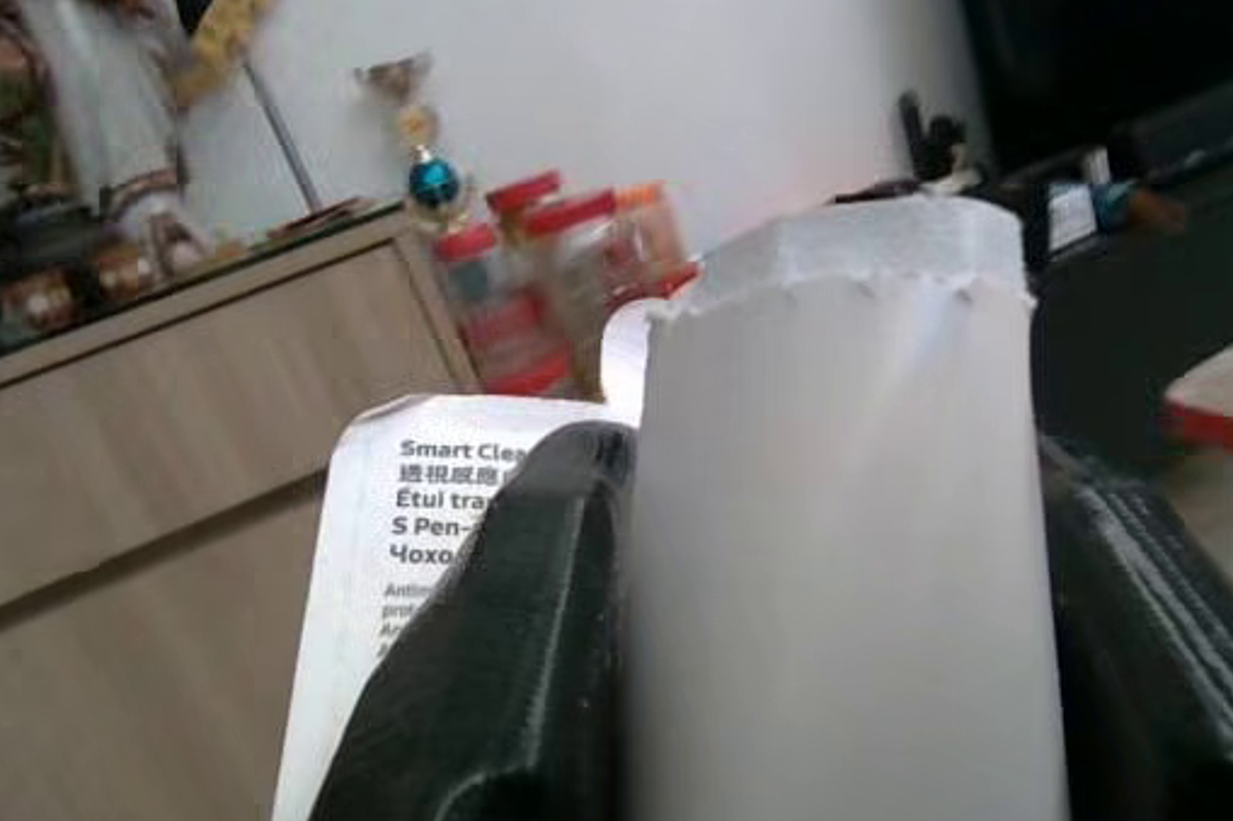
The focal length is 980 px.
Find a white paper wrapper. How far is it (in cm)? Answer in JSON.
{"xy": [851, 795], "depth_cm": 6.0}
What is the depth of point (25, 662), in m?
0.73
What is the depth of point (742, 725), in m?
0.06
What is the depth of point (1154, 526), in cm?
7.0
